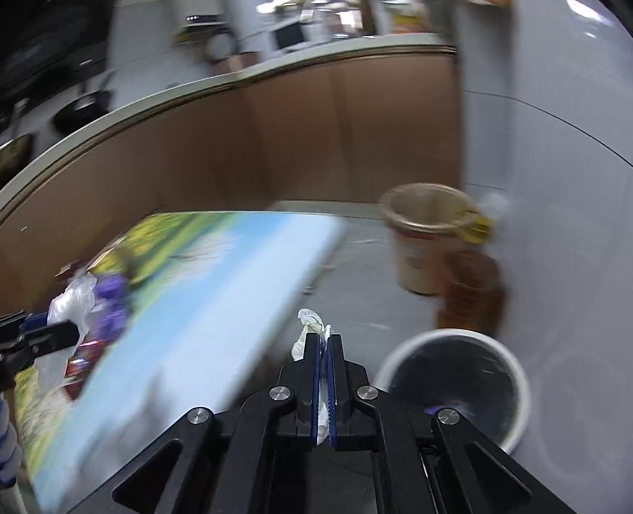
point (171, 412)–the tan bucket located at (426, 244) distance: 64.0 centimeters.
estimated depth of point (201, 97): 81.4 centimeters.
